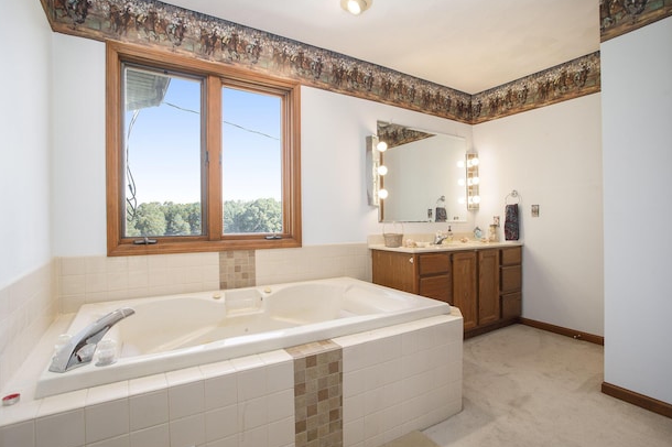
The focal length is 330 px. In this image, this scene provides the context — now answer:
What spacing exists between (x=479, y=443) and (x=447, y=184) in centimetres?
270

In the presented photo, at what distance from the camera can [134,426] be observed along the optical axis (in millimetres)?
1075

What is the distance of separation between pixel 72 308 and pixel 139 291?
0.35 metres

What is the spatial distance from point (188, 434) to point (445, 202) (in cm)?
327

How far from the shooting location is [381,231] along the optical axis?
3.22 meters

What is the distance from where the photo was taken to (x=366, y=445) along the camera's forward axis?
1535 millimetres

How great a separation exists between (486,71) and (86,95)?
3.38 metres

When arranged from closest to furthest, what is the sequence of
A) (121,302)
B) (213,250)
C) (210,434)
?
(210,434), (121,302), (213,250)

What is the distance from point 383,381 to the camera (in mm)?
1582

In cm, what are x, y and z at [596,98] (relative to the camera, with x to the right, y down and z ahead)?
(235, -113, 295)

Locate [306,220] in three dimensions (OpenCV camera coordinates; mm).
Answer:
(-247, -23, 2795)

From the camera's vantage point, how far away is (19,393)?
1082mm

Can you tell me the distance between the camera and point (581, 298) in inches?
121

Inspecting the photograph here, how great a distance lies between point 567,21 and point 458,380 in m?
2.70

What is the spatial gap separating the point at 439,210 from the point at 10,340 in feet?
11.3

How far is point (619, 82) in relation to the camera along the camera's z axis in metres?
2.02

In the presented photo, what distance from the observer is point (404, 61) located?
3091mm

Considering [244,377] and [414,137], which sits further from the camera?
[414,137]

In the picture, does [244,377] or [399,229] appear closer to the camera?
[244,377]

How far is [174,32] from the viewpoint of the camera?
231 centimetres

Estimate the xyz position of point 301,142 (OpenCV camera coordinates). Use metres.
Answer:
(-0.29, -0.68, 2.77)

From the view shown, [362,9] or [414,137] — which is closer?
[362,9]

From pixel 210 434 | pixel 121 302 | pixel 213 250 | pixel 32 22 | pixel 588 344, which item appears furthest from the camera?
pixel 588 344
